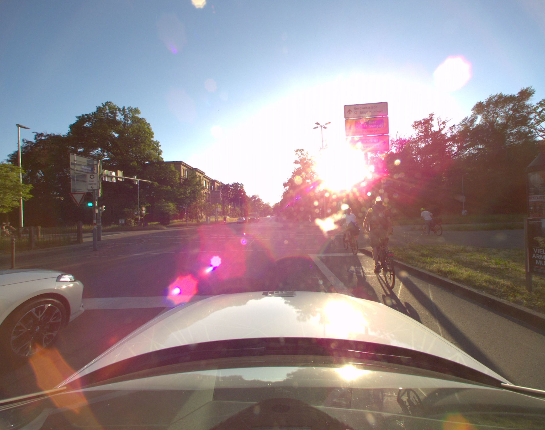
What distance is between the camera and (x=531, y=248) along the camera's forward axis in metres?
3.18

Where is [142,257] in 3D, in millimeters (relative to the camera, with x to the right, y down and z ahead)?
(-5338, 1736, 8119)

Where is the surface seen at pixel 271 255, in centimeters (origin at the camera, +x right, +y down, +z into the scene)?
(-17, 157, 779)

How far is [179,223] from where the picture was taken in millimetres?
38284

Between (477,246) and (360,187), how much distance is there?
4865cm

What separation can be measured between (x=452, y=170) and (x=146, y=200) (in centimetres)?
6279

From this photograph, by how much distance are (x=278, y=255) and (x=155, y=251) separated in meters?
6.43

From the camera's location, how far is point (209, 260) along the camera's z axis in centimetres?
701

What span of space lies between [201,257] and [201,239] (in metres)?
7.16

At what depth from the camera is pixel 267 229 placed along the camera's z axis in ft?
72.2

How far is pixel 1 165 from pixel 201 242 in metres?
14.9

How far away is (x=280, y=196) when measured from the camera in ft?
176

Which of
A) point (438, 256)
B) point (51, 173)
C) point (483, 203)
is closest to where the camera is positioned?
point (438, 256)

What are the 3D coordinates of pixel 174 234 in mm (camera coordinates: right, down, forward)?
(-9977, 2006, 19927)

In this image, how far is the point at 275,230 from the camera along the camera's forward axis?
19.8 meters

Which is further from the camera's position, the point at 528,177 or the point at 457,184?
the point at 457,184

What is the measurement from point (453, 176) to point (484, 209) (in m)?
9.43

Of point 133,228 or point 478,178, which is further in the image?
point 478,178

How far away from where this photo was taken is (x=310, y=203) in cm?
4621

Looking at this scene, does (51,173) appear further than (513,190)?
No

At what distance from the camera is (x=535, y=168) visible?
1463 centimetres

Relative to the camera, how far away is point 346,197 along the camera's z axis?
4445 centimetres

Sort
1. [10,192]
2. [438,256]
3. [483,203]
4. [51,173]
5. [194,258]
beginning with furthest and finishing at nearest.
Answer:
[483,203] → [51,173] → [10,192] → [194,258] → [438,256]
